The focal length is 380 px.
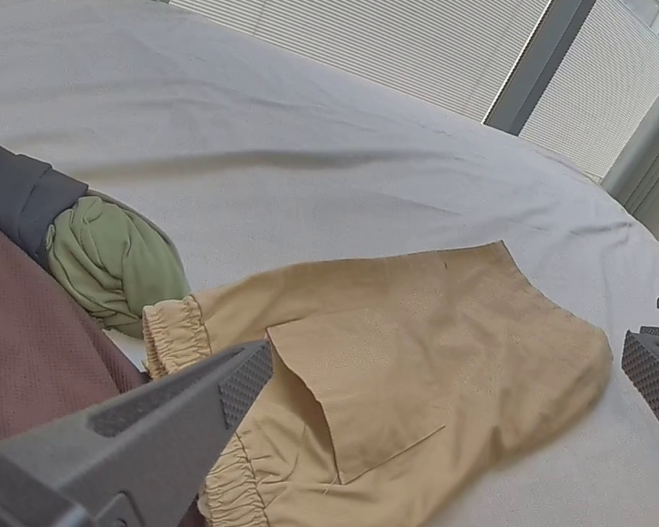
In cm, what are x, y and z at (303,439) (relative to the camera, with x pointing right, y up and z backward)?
(-1.9, -11.0, -24.0)

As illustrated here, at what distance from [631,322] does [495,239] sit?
0.289 meters

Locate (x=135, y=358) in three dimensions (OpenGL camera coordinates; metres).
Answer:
(-0.145, -0.074, -0.285)

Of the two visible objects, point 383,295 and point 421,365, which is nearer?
point 421,365

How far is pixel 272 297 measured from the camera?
28.8 cm

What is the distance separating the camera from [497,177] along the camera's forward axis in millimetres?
836

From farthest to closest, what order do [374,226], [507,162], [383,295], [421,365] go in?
[507,162] → [374,226] → [383,295] → [421,365]

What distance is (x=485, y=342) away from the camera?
1.254 feet

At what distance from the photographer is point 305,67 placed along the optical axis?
92.1 cm

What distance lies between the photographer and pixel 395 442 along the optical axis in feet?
0.875

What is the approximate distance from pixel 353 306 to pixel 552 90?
1391 mm

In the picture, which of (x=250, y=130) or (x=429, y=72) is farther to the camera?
(x=429, y=72)

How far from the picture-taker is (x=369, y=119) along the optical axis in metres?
0.803

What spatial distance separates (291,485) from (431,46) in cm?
132.7

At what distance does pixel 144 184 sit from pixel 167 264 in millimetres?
146

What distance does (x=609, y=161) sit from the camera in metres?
1.472

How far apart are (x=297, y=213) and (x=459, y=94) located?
3.717 ft

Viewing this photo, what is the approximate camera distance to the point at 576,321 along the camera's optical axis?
0.452m

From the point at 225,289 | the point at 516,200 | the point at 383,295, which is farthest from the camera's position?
the point at 516,200

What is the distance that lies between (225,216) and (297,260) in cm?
9.3

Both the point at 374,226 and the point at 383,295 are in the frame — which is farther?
the point at 374,226

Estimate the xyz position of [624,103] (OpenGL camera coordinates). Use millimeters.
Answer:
(1330, 677, -1250)

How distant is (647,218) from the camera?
156.5 cm
